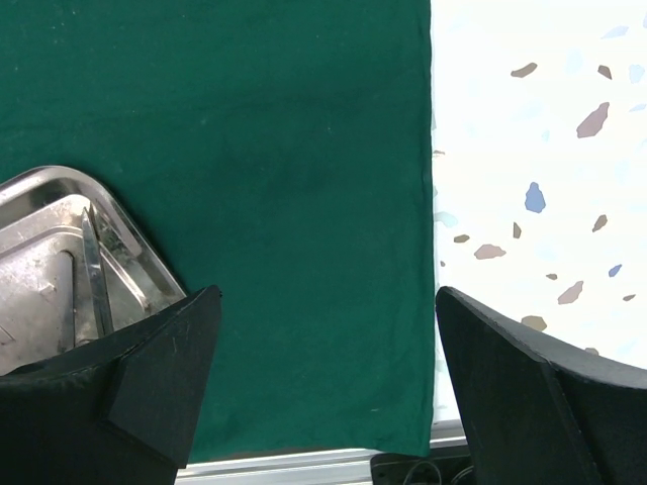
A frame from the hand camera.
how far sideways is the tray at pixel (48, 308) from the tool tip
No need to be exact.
204 millimeters left

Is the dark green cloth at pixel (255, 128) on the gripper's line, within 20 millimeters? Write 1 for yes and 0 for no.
0

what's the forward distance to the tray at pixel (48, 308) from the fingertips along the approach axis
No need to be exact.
67 millimeters

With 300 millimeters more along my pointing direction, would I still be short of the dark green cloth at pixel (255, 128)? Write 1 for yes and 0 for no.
0

